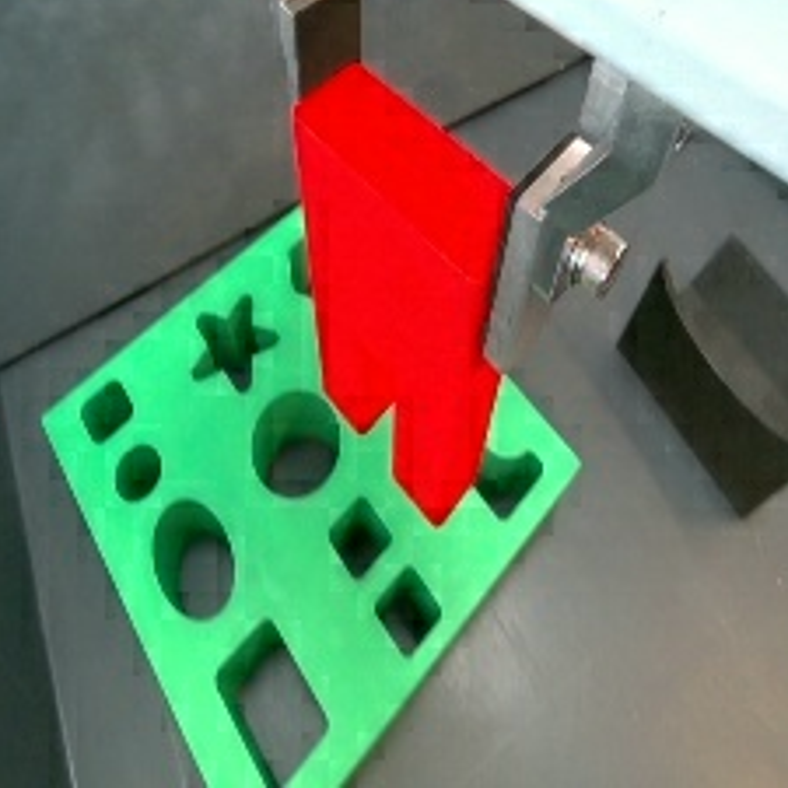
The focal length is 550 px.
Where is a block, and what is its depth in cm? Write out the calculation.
Position in the image: (190, 436)
Opposite edges: (100, 372), (444, 653)
Size in pixels = sqrt((444 - 100)^2 + (653 - 372)^2) = 444 px
True size ≈ 24.0 cm
Depth = focal length * true size / size in pixels = 550 * 24.0 / 444 = 29.7 cm
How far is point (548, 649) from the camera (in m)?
0.32
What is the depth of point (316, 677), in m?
0.27
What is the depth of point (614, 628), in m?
0.33
